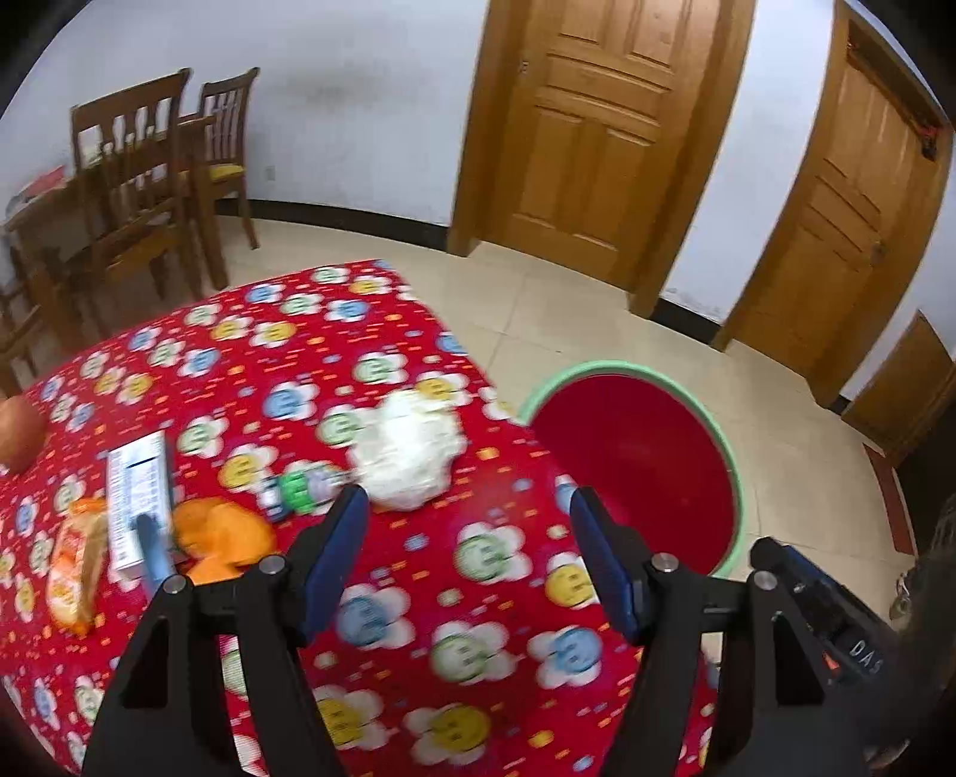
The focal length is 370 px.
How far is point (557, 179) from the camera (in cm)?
143.7
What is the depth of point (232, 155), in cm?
111.7
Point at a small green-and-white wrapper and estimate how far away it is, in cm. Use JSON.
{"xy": [302, 488], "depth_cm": 18.4}
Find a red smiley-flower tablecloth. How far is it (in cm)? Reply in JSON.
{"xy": [419, 574], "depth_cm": 17.6}
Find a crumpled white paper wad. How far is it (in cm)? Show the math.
Pixel: (410, 446)
Endpoints: (380, 404), (436, 496)
Apparent size = sqrt((436 - 380)^2 + (496 - 404)^2) = 108 px
True size: about 5.8 cm
Depth = focal length * true size / apparent size = 370 * 5.8 / 108 = 19.9 cm
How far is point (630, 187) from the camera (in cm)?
134.0
